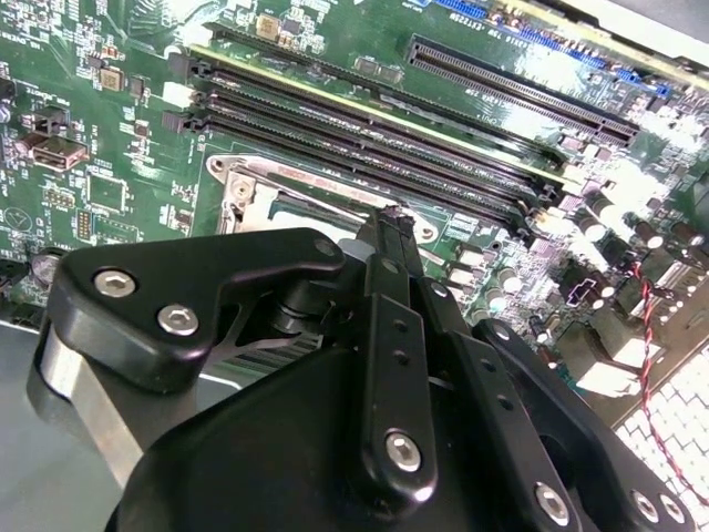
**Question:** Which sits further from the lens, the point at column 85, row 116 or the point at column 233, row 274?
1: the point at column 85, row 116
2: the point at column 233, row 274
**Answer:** 1

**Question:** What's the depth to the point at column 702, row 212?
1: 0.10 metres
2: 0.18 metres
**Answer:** 2

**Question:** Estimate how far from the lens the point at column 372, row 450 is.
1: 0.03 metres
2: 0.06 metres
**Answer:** 2

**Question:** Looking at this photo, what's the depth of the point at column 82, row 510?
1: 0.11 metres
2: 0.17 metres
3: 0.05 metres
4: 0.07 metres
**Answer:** 2

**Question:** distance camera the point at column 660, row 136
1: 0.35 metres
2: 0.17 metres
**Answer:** 2

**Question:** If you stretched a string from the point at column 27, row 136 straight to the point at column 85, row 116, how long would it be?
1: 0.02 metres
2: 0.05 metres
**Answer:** 1

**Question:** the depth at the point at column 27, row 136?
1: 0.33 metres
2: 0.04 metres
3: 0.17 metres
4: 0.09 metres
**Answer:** 3

